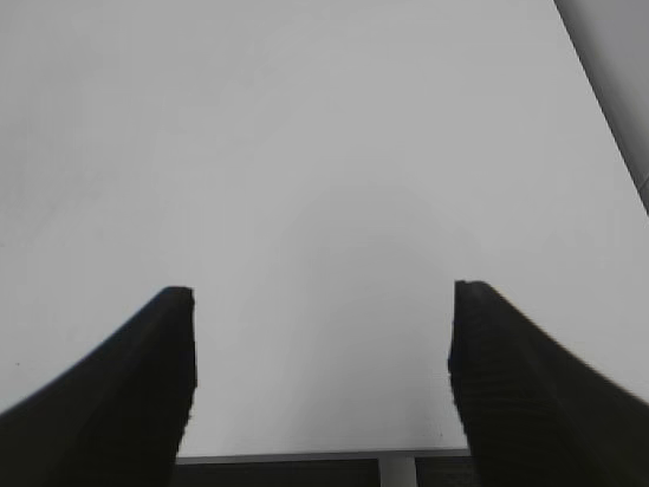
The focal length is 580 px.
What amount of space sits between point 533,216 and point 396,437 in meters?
0.192

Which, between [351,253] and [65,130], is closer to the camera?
[351,253]

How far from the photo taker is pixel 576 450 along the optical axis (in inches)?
2.72

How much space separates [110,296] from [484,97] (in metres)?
0.337

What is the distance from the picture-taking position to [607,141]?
0.467 m

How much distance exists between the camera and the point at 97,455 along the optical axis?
7.4 centimetres

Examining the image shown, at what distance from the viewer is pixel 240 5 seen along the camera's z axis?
1.814 ft

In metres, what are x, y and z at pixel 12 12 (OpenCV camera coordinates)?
(-0.293, -0.217, 0.541)

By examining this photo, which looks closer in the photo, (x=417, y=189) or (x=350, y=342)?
(x=350, y=342)

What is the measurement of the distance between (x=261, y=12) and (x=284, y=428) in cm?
38.9

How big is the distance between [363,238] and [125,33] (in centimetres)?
30.4

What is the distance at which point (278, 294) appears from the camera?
0.390 m

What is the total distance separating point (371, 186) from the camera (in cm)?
43.9

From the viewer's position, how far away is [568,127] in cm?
47.5

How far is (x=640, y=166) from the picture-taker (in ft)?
1.610

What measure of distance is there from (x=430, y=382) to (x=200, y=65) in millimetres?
333

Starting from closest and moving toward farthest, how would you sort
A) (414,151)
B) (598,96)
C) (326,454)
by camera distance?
(326,454) → (414,151) → (598,96)

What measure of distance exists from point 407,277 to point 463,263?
0.139 ft

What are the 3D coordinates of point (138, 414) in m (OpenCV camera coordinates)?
(-0.028, 0.026, 0.090)

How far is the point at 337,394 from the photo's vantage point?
0.356 m

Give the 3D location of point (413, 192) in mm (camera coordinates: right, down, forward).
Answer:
(67, -39, 437)

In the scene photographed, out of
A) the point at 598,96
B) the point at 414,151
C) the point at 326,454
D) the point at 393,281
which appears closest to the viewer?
the point at 326,454

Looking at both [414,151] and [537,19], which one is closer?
[414,151]
